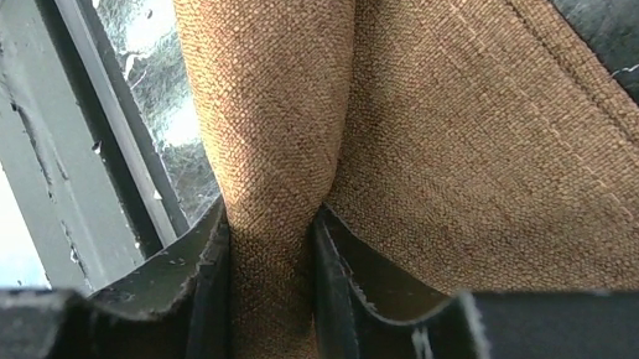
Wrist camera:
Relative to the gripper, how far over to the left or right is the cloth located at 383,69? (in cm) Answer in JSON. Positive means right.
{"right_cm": 2.8}
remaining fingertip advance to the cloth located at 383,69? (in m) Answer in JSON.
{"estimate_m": 0.011}
